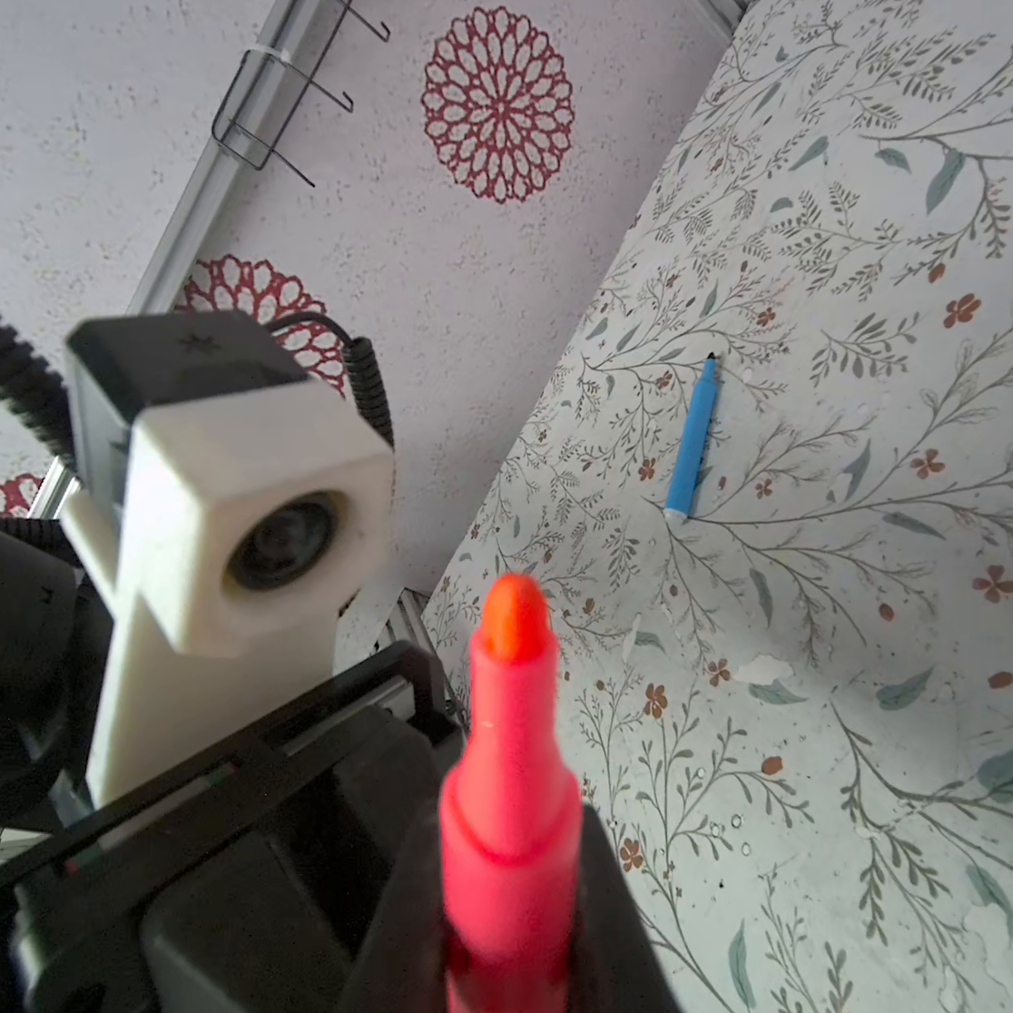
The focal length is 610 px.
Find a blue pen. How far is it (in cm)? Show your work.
Position in the image: (682, 494)
Opposite edges: (675, 522), (713, 354)
Size in pixels = sqrt((713 - 675)^2 + (522 - 354)^2) = 172 px
True size ≈ 12.0 cm
Distance from the camera = focal length * true size / size in pixels = 610 * 12.0 / 172 = 42.6 cm
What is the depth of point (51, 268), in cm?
55.0
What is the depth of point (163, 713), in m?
0.110
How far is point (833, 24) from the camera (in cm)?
49.2
